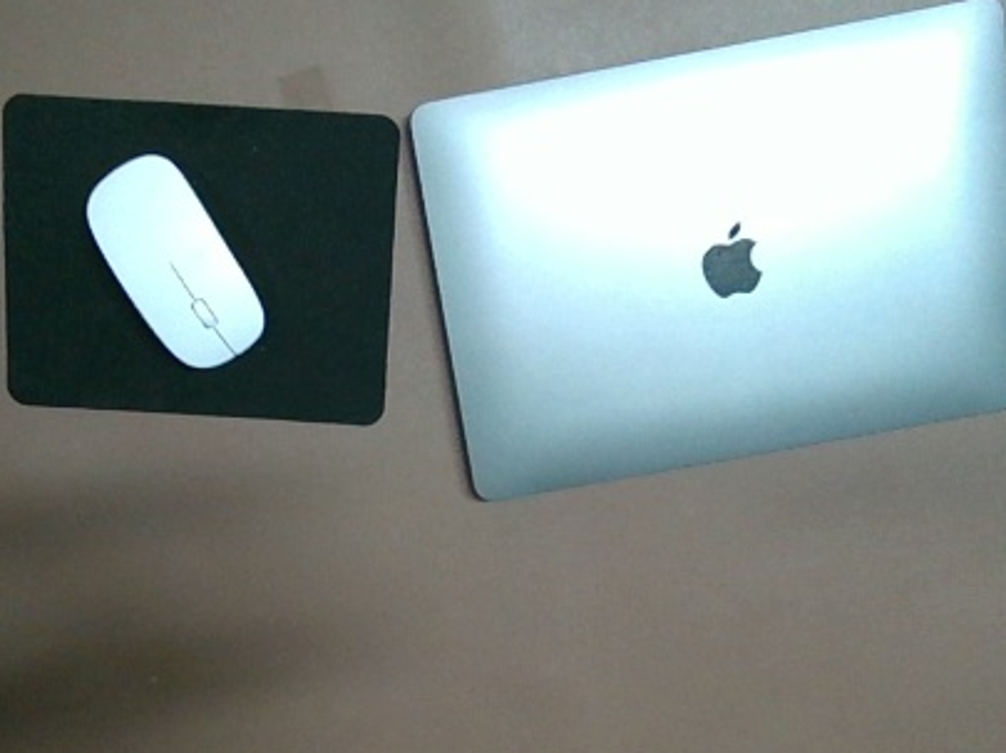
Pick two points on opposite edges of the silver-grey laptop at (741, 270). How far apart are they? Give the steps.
Real size ≈ 21.0 cm
Edges: (702, 52), (774, 448)
Apparent size = √((774 − 702)² + (448 − 52)²) = 402 px
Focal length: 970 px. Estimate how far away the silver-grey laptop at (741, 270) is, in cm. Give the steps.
Distance = focal length × real size / apparent size = 970 × 21.0 / 402 = 50.7 cm
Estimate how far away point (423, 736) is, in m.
0.566
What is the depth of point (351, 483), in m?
0.534
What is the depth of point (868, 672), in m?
0.556
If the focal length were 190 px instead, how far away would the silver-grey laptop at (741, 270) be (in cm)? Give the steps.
Distance = focal length × real size / apparent size = 190 × 21.0 / 402 = 9.9 cm
